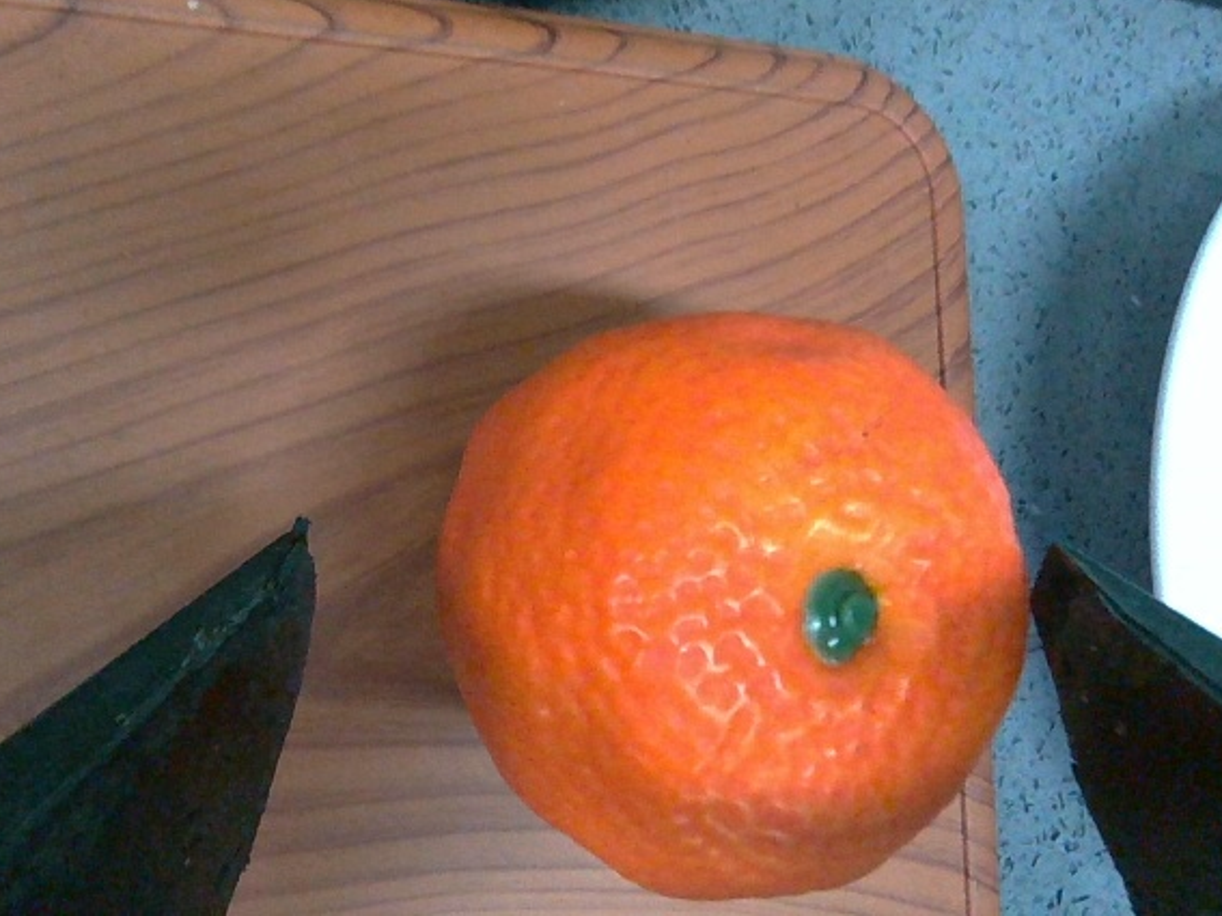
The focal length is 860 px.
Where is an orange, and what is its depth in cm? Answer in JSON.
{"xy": [703, 479], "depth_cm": 8.5}
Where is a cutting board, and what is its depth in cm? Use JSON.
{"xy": [238, 231], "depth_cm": 13.8}
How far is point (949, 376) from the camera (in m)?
0.176
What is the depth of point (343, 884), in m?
0.132
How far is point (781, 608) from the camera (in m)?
0.083
